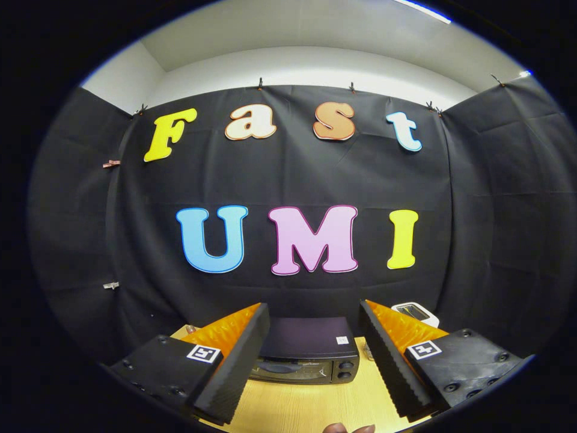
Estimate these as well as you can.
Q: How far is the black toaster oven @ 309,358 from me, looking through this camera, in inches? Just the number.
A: 13.3
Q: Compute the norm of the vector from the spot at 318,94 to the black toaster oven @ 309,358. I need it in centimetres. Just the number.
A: 123.6
